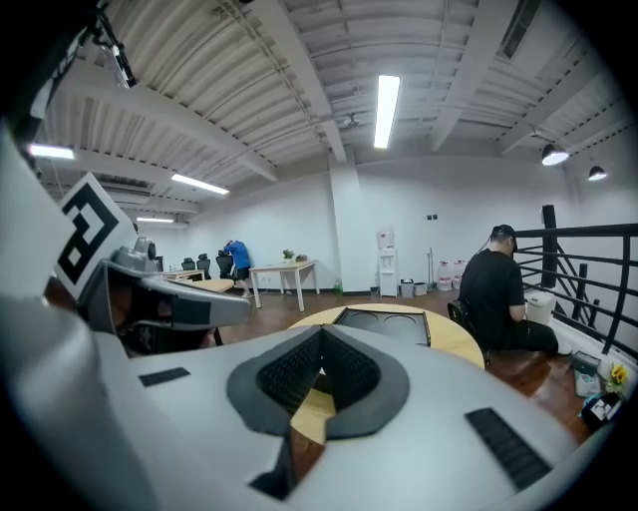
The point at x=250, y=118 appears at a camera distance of 1.632 m.
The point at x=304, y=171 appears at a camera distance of 3.087 m.
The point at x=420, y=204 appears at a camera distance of 2.432 m.
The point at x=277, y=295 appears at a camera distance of 3.246 m.
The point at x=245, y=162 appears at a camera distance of 2.358 m.
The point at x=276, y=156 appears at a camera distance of 2.753 m.
